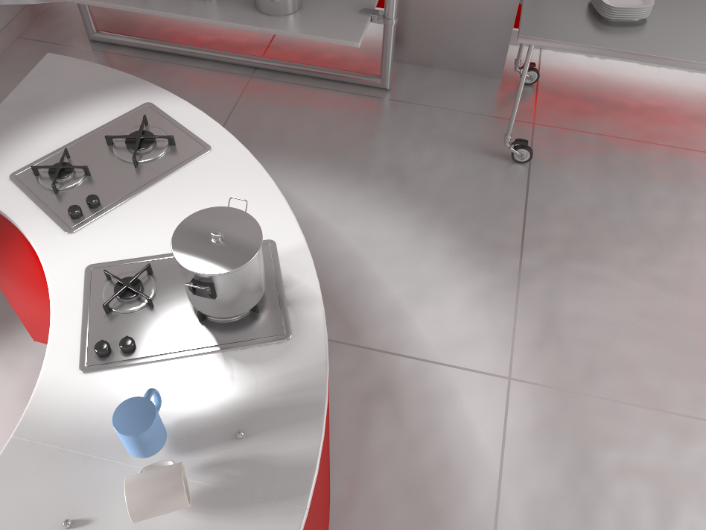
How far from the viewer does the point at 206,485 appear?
126 cm

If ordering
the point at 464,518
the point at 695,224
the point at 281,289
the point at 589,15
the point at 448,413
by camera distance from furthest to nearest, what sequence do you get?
the point at 695,224 → the point at 589,15 → the point at 448,413 → the point at 464,518 → the point at 281,289

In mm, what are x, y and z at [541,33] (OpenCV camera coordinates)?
(754, -925, 2624)

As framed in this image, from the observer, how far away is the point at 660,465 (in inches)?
87.5

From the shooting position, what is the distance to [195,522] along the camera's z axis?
1.22 meters

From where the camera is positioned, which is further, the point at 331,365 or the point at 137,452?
the point at 331,365

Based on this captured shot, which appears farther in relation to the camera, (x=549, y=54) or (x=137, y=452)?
(x=549, y=54)

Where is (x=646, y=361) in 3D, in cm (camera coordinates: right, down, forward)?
(110, 36, 247)

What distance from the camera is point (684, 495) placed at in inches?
85.0

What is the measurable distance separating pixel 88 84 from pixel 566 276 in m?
1.92

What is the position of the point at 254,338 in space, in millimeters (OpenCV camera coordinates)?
(-218, 163, 1462)

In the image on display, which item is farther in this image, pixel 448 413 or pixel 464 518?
pixel 448 413

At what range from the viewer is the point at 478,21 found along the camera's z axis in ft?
11.0

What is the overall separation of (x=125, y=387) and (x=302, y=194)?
1.71 meters

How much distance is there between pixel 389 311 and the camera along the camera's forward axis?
102 inches

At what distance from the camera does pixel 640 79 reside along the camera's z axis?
11.8 ft

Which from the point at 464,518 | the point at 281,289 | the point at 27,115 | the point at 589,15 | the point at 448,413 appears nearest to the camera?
the point at 281,289

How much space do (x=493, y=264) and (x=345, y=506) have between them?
1.17m

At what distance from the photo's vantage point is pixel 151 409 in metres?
1.23

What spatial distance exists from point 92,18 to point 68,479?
9.95 ft

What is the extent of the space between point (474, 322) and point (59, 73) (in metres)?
1.69

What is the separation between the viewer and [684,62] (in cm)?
254

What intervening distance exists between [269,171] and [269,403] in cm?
186
